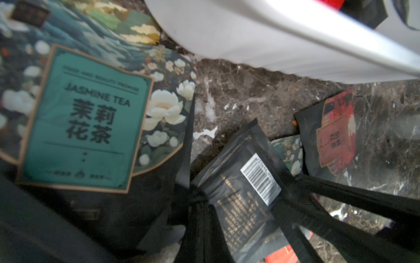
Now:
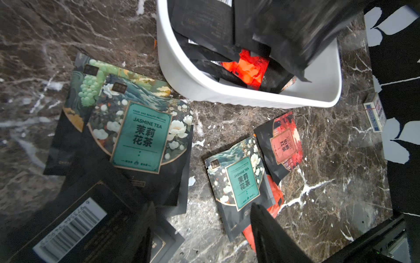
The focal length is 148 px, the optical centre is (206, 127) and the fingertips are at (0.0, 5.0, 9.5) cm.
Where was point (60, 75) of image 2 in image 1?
out of view
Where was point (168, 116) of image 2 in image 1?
[145, 82]
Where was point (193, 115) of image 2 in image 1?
[199, 85]
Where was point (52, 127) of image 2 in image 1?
out of view
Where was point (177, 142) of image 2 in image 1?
[163, 132]
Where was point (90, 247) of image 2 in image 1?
out of view
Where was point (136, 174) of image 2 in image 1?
[81, 197]
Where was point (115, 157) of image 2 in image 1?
[29, 167]
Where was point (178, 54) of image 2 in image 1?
out of view
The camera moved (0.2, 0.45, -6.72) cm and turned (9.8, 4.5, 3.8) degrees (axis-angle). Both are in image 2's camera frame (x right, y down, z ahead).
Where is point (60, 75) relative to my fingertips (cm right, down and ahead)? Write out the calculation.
Match in image 1: out of view, so can't triangulate
Estimated depth ≈ 11.5 cm
Right of the camera ≈ -11.4 cm
Down from the camera ≈ -3.8 cm
From the fingertips = (right, down, depth) − fingertips = (-11.4, -3.8, 11.5) − (0.0, 5.0, 9.5) = (-11.4, -8.8, 2.0) cm
Is that point where the fingertips would close? no
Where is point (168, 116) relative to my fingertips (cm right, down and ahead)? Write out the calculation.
Match in image 1: (145, 82)
Lens distortion: small
Corrected for the turn = (145, 82) rotated by (-9.8, -4.5, -3.8) degrees = (131, 112)
Parallax in x = 131 − 168 = -37 px
Pixels from centre = 131 − 206 = -75 px
Depth = (focal length × move right − pixels from centre × move ahead) ÷ parallax = (148 × 0.2 − (-75) × (-6.72)) ÷ (-37) = (29.6 − 504) ÷ (-37) = -474.4 ÷ (-37) = 12.8 cm
Right of the camera = (x − centre x) × depth ÷ focal length = (168 − 206) × 12.8 ÷ 148 = -3.3 cm
Down from the camera = (y − centre y) × depth ÷ focal length = (116 − 127) × 12.8 ÷ 148 = -1.0 cm
From the fingertips = (right, down, depth) − fingertips = (-3.3, -1.0, 12.8) − (0.0, 5.0, 9.5) = (-3.3, -6.0, 3.3) cm
Is that point where the fingertips would close? no
